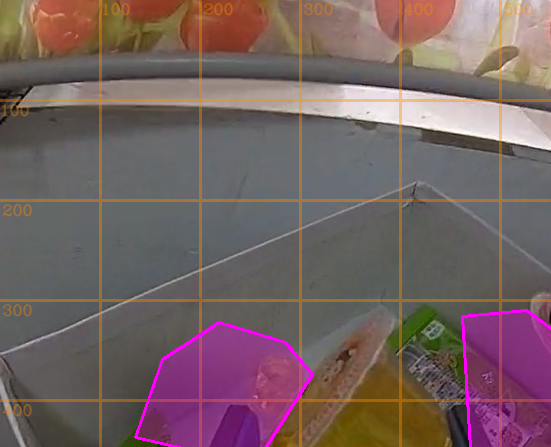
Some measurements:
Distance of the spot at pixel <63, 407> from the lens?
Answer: 22.7 centimetres
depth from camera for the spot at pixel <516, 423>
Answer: 27.9 centimetres
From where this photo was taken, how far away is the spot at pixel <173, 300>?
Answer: 24.4 centimetres
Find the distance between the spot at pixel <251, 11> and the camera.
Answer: 30.9 centimetres
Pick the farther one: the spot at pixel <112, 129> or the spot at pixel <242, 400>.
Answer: the spot at pixel <112, 129>
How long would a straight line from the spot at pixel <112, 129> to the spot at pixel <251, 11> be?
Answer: 14.8 centimetres
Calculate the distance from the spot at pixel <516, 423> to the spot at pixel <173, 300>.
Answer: 22.5 centimetres
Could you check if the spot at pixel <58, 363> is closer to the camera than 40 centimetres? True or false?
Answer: true
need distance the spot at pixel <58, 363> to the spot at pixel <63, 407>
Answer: 3.2 centimetres
